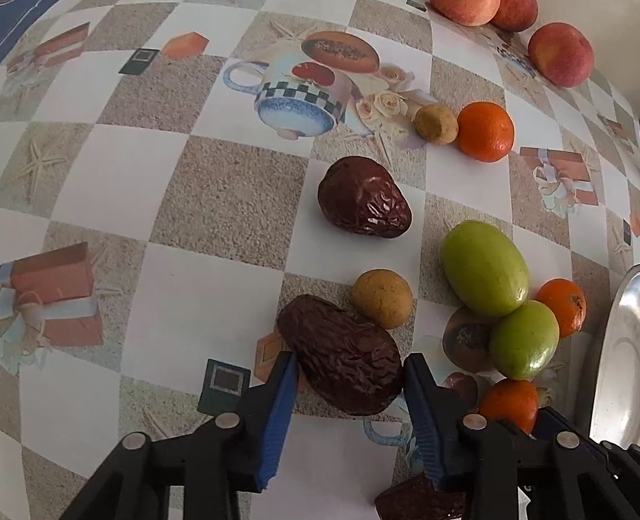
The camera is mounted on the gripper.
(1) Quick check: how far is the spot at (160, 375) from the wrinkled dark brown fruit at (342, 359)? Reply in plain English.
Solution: Estimated: 7.8cm.
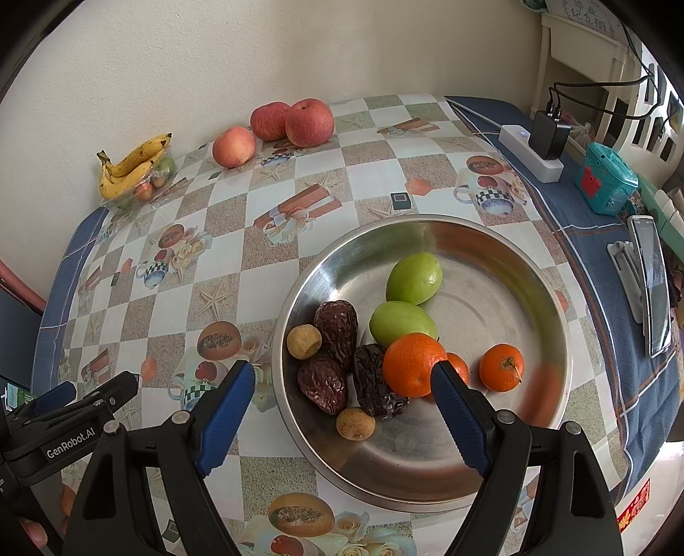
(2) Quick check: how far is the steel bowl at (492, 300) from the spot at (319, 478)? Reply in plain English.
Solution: Estimated: 20.2cm.
